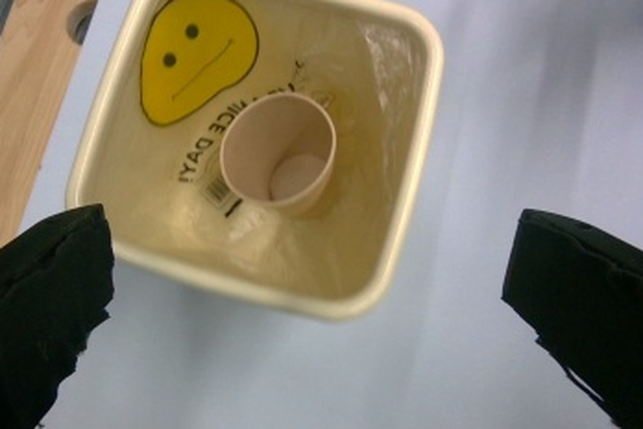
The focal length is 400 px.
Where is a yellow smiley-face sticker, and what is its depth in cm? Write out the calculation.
Location: (196, 56)
Opposite edges: (141, 84), (246, 11)
Size in the image = √((246 − 141)² + (84 − 11)²) = 128 px
Physical size ≈ 7.2 cm
Depth = focal length × physical size ÷ size in the image = 400 × 7.2 ÷ 128 = 22.5 cm
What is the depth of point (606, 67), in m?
0.336
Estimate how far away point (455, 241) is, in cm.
32.1
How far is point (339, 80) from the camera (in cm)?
23.1
